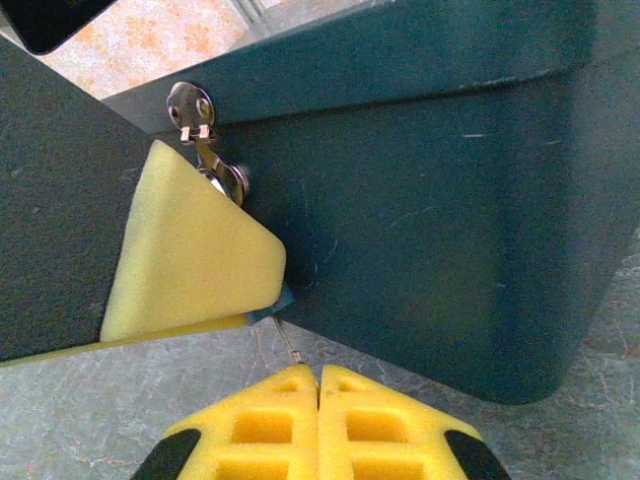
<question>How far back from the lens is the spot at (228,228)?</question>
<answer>80 millimeters.</answer>
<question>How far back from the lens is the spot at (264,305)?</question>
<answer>89 millimeters.</answer>
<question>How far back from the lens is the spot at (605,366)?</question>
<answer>125 millimeters.</answer>
